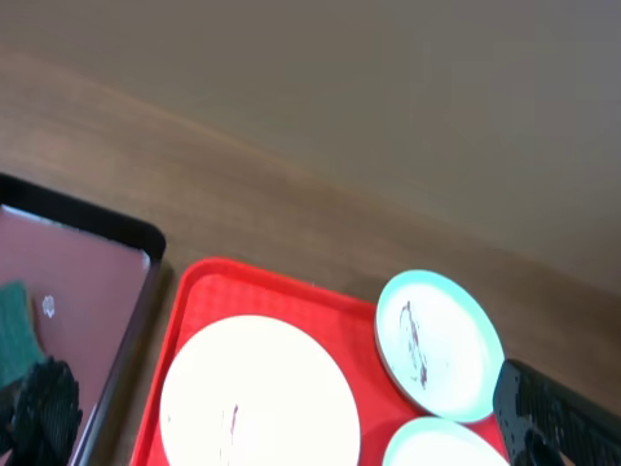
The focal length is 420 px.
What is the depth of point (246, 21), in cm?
51.5
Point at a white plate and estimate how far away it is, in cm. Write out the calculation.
Pixel: (258, 408)
Edge pixels: (163, 390), (349, 390)
Size in pixels = 349 - 163 = 186 px
True size ≈ 17.7 cm
Distance from the camera = focal length · true size / size in pixels = 420 · 17.7 / 186 = 40.0 cm
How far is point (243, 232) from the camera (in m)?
0.523
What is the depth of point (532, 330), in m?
0.639
